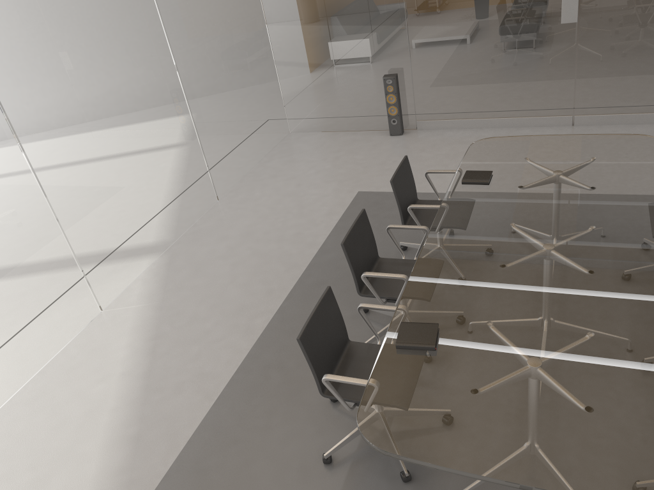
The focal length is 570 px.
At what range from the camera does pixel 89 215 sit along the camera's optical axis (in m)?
4.48

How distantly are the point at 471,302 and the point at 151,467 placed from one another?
78.9 inches

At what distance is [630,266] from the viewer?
9.27ft

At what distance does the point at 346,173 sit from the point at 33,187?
123 inches

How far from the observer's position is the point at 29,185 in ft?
13.0

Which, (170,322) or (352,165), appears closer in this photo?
(170,322)

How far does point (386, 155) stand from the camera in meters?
6.29

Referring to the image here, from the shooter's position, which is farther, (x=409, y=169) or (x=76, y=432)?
(x=409, y=169)

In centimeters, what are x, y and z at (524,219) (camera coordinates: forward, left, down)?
(336, -117, -15)

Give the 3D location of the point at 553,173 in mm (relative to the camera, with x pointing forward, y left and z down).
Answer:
(3775, -1509, -479)

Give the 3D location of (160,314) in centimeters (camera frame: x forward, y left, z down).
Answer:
(446, 131, 55)

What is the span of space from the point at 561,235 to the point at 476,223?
48cm

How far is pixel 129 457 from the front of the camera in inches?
130

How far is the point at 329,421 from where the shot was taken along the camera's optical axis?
326 centimetres

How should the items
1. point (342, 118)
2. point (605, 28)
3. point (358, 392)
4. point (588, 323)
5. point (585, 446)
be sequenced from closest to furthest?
point (585, 446), point (588, 323), point (358, 392), point (605, 28), point (342, 118)

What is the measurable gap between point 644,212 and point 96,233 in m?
3.89

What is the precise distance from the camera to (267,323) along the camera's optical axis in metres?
4.13

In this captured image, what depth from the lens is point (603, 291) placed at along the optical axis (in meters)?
2.71

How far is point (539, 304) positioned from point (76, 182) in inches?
136

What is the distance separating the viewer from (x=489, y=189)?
3.75 meters

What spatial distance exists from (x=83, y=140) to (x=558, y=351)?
3.70m

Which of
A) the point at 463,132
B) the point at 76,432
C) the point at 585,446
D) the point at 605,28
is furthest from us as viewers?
the point at 463,132
